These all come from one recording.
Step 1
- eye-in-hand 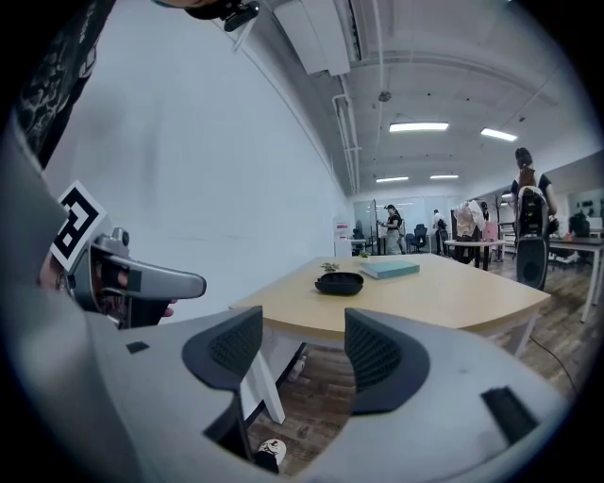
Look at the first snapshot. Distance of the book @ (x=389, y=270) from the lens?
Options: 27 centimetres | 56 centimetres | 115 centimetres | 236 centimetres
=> 56 centimetres
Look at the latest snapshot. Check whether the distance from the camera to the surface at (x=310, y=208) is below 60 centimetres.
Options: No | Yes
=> No
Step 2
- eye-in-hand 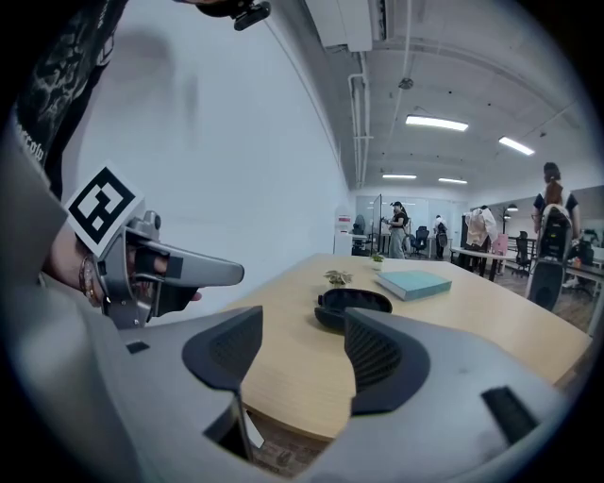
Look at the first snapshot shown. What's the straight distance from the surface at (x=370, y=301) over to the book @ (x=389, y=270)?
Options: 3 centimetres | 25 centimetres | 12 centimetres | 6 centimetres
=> 25 centimetres
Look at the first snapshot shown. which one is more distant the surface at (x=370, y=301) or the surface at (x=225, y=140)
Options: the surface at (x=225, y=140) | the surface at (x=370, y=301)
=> the surface at (x=225, y=140)
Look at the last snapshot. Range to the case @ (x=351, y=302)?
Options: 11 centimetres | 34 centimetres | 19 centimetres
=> 34 centimetres
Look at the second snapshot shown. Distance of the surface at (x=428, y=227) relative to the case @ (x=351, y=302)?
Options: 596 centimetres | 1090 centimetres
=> 596 centimetres
